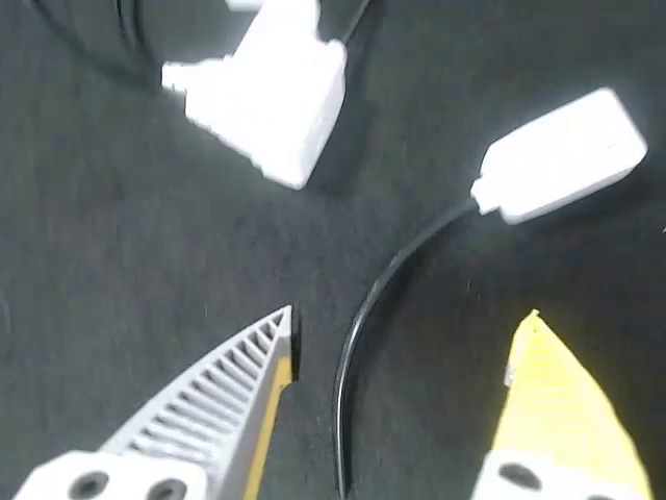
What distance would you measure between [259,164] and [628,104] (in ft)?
0.501

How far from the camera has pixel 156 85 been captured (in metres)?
0.230

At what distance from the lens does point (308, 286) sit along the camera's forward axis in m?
0.195

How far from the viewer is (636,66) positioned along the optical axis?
196mm

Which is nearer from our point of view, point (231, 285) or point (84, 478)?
point (84, 478)

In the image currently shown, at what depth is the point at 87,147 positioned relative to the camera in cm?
22.8

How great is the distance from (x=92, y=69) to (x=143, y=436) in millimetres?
214

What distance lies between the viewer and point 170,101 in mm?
227

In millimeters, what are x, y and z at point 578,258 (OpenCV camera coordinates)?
(98, 6, 182)

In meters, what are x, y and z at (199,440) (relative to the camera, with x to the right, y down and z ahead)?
(-0.021, 0.034, 0.082)

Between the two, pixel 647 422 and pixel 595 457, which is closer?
pixel 595 457

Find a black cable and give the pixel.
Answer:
(355, 333)

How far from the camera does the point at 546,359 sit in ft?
0.351

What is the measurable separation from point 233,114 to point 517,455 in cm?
16.1

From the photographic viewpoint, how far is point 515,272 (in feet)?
0.605

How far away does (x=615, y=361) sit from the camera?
6.77 inches

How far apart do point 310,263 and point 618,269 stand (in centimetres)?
11.8

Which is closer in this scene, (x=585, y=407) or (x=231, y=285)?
(x=585, y=407)
